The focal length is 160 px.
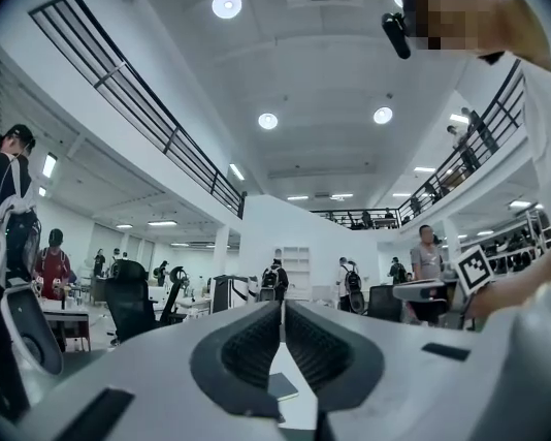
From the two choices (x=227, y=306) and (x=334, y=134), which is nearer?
(x=227, y=306)

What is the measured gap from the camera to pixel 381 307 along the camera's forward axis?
5.684 feet

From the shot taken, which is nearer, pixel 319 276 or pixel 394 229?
pixel 319 276

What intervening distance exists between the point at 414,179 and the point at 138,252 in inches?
518.27

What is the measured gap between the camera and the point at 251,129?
16.861 ft

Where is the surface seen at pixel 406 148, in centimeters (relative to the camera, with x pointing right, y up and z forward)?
(470.7, 264.7, 430.4)

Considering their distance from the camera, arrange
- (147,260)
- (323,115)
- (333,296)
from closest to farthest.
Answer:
(333,296), (323,115), (147,260)

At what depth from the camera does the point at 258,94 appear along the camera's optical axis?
12.741ft

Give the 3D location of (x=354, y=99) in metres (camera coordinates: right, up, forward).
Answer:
(2.347, 3.655, 3.663)

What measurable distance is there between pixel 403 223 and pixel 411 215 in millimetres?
440

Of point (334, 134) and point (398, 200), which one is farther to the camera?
point (398, 200)

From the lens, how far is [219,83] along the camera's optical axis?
10.917ft

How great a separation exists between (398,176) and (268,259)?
607.2 cm

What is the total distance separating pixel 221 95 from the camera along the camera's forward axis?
3.549 meters

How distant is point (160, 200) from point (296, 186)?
6.581m

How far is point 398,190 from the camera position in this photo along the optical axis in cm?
687.0

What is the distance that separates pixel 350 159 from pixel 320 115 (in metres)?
2.555

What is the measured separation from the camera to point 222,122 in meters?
3.837

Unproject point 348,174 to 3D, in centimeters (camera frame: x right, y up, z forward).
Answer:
(352.3, 227.2, 694.9)

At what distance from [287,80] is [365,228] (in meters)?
5.946

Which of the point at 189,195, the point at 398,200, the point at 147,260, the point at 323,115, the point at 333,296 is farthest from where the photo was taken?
the point at 398,200

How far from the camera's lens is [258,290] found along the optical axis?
383.2 centimetres

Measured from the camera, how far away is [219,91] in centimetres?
342.9
